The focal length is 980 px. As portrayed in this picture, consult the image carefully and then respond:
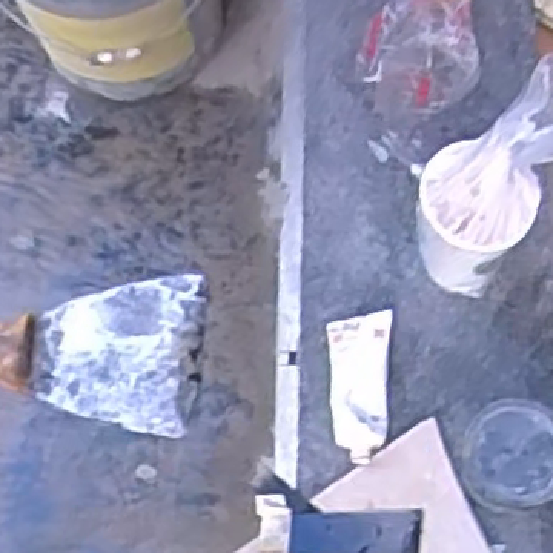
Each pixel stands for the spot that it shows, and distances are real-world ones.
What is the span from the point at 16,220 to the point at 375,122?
76.9 centimetres

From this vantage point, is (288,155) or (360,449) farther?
(288,155)

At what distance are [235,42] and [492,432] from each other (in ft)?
3.384

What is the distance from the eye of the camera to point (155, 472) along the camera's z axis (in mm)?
1216

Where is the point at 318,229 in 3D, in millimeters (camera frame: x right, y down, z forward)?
(30, -33, 695)

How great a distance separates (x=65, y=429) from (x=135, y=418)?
2.853 ft

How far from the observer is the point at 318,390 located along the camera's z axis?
0.643 meters

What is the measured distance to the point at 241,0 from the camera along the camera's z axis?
1489 millimetres

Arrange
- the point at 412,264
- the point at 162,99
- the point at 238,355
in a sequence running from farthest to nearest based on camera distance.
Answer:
the point at 162,99
the point at 238,355
the point at 412,264

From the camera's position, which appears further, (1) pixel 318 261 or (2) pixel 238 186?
(2) pixel 238 186

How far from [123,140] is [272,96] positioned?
0.731ft

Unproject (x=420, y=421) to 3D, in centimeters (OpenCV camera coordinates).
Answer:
(9.3, 9.4, 62.8)

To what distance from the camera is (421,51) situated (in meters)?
0.687

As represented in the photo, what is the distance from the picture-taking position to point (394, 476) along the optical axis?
606 millimetres

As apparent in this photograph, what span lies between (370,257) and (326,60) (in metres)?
0.162

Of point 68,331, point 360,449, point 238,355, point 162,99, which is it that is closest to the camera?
point 68,331

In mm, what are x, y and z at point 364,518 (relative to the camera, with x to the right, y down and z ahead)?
(55, 150, 598)

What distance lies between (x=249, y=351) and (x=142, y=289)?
0.848 metres

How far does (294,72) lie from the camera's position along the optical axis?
1.448 metres

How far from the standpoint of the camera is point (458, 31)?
68.7 cm

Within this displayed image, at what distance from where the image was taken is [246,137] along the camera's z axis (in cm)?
140.1

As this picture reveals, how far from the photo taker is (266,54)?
4.787 ft

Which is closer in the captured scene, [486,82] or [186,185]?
[486,82]
